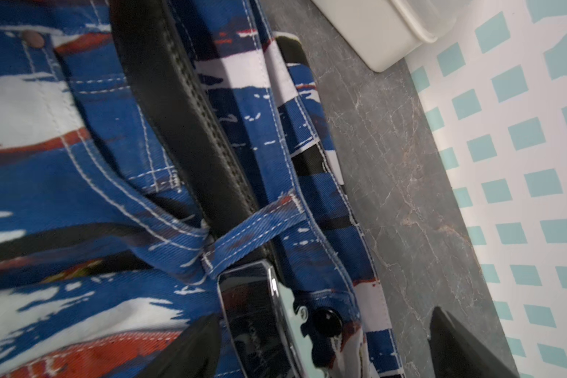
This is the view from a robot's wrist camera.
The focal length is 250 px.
Input: What is the two-direction offset between the gripper axis and the white box at x=383, y=22 in mm? Reply in plain English.
Output: Slide 63 mm right and 127 mm up.
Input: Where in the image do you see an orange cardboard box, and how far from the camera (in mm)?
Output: I don't see any orange cardboard box in this image.
